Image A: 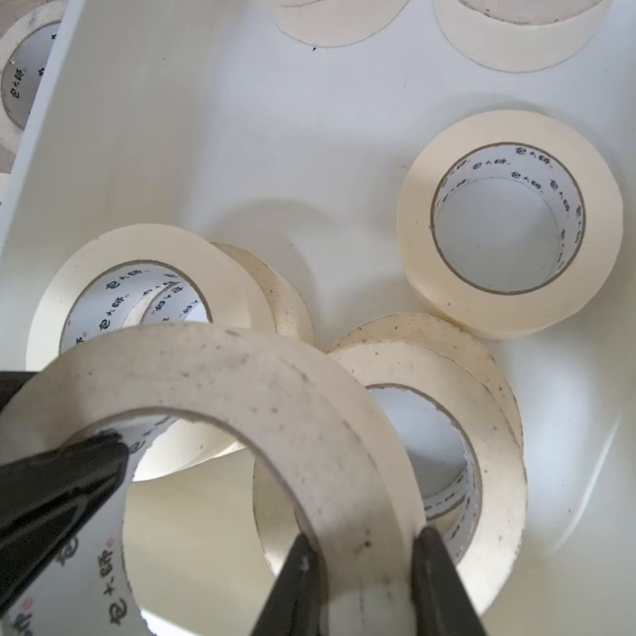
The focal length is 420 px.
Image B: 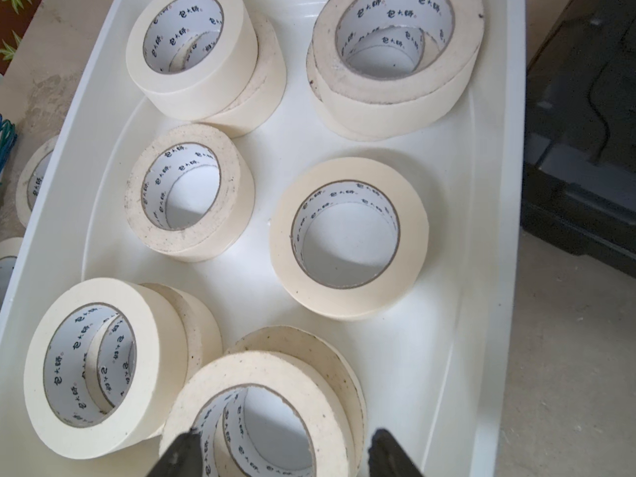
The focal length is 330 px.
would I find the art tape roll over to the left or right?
left
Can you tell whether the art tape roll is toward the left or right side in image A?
right
